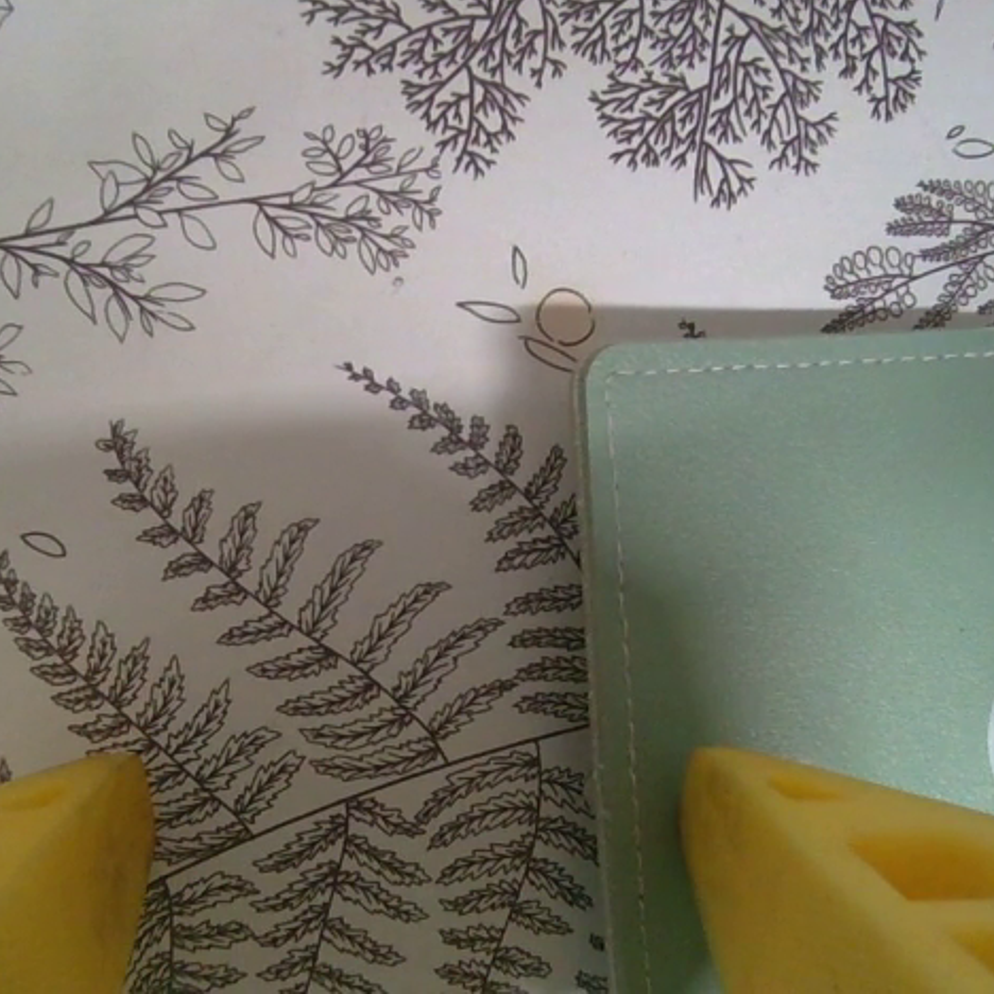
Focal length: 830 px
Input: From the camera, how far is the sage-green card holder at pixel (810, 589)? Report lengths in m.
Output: 0.098 m.
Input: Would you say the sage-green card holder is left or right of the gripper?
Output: Right.
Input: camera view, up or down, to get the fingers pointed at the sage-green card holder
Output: Up.
